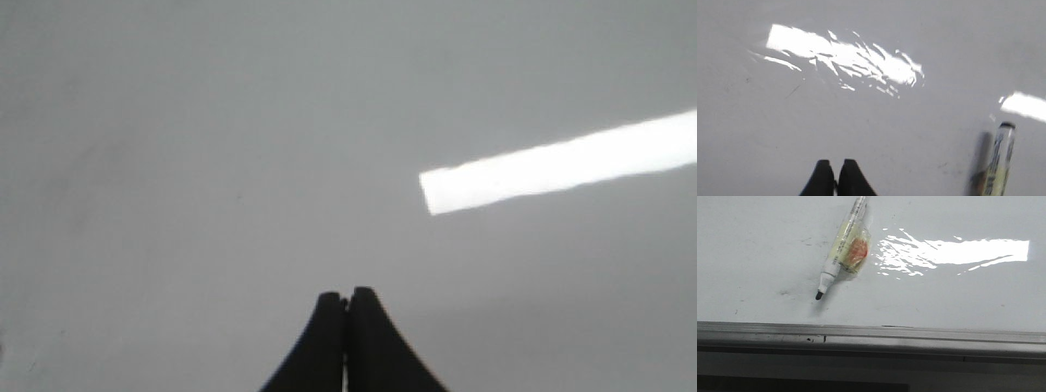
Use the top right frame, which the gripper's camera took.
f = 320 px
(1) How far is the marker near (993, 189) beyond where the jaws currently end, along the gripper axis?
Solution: About 14.7 cm, forward only.
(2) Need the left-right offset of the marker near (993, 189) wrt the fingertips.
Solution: Looks like 14.4 cm to the right.
